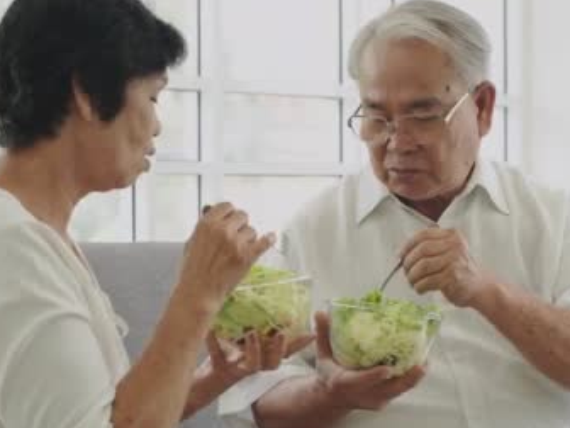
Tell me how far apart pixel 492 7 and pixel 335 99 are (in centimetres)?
95

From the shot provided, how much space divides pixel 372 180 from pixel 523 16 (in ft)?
8.18

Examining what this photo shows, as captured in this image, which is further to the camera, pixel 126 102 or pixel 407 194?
pixel 407 194

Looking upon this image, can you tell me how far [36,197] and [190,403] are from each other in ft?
1.38

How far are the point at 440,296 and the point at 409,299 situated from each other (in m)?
0.05

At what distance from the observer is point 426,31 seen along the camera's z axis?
2226 mm

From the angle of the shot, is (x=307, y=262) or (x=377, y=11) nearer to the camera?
(x=307, y=262)

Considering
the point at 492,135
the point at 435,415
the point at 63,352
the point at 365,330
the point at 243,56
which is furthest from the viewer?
the point at 492,135

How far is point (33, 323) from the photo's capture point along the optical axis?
4.91 feet

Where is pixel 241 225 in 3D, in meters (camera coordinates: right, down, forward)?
(-0.06, 0.01, 1.64)

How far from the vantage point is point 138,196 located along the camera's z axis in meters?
3.53

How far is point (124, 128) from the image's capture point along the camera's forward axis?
169cm

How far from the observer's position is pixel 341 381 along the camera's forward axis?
192cm

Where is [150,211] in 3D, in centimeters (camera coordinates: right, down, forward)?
(-37, -1, 353)

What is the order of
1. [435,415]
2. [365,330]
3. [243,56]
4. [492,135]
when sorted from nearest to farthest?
[365,330], [435,415], [243,56], [492,135]

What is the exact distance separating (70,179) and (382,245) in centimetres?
76

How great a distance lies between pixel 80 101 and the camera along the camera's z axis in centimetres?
166

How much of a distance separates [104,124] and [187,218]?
2001mm

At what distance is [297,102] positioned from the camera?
3.97 m

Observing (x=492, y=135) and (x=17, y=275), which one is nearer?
(x=17, y=275)

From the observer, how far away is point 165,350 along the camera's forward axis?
156cm

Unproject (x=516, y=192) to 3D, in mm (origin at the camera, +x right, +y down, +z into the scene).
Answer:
(426, -39, 2366)

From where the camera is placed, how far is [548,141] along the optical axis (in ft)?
15.1
